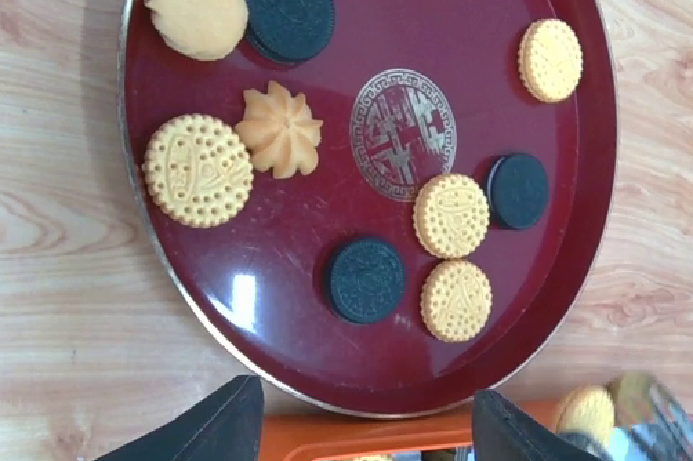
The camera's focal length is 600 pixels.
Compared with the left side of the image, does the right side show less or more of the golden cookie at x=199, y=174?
less
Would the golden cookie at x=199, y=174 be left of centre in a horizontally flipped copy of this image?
no
